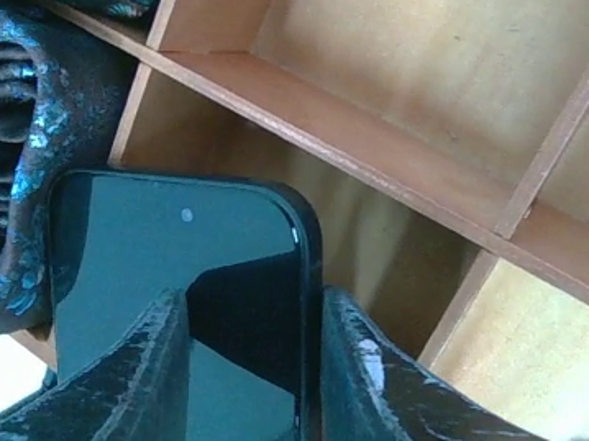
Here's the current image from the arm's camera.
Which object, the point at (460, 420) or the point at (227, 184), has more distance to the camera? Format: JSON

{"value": "point at (227, 184)"}

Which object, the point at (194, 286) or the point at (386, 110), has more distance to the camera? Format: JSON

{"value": "point at (386, 110)"}

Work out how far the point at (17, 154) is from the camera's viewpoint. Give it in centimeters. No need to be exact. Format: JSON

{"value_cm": 20}

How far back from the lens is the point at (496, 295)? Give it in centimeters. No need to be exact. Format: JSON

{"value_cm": 18}

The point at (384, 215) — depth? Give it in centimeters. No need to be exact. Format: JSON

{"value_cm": 19}

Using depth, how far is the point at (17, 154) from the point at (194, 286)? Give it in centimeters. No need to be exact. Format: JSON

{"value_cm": 8}

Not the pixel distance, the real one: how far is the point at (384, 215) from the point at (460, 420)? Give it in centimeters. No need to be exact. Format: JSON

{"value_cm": 11}

